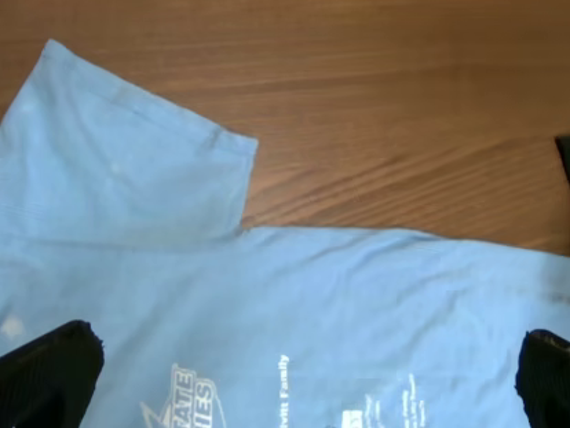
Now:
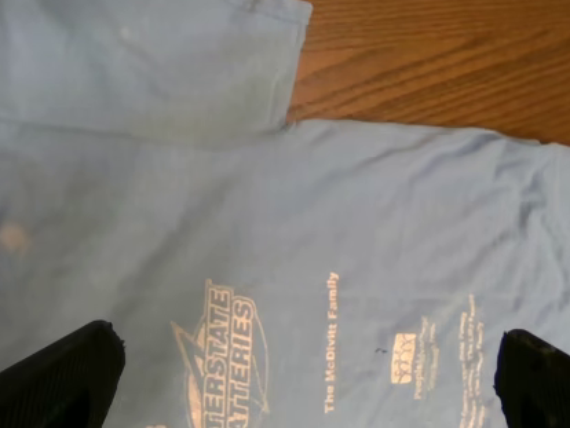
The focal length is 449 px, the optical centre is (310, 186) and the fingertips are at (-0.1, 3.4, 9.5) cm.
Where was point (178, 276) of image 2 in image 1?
[148, 361]
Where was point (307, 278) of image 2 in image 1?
[261, 361]
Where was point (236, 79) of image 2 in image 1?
[199, 197]
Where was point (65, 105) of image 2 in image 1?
[65, 223]
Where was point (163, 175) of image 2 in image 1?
[137, 275]
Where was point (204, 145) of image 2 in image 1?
[173, 250]
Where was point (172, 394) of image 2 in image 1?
out of view
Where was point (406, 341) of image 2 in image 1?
[354, 419]
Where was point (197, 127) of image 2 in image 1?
[167, 236]
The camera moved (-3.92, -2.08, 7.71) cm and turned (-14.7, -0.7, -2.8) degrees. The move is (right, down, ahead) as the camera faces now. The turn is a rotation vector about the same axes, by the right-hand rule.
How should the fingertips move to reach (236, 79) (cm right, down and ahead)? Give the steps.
Match in image 1: (199, 197)
Lens distortion: small
Without the rotation = (199, 197) rotated by (14.7, 0.7, 2.8) degrees = (204, 75)
Parallax in x = 204 - 236 = -32 px
Pixels from centre = 204 - 310 = -106 px
Depth = (focal length · move right - pixels from centre · move ahead) / parallax = (449 · (-3.92) - (-106) · 7.71) / (-32) = (-1760.08 - (-817.26)) / (-32) = -942.82 / (-32) = 29.5 cm
Right of the camera = (x - centre x) · depth / focal length = (236 - 310) · 29.5 / 449 = -4.9 cm
Down from the camera = (y - centre y) · depth / focal length = (79 - 186) · 29.5 / 449 = -7.0 cm
From the fingertips = (right, down, depth) - fingertips = (-4.9, -7.0, 29.5) - (-0.1, 3.4, 9.5) = (-4.8, -10.4, 20.0) cm
If I closed now, would that point be between the fingertips? no
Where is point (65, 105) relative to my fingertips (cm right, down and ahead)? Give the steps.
Match in image 1: (65, 223)
Lens distortion: small, but the parallax is too slight for a reliable depth
Depth ≈ 26.8 cm
Right of the camera ≈ -14.8 cm
Down from the camera ≈ -4.9 cm
From the fingertips = (right, down, depth) - fingertips = (-14.8, -4.9, 26.8) - (-0.1, 3.4, 9.5) = (-14.7, -8.3, 17.3) cm
If I closed now, would that point be between the fingertips? no
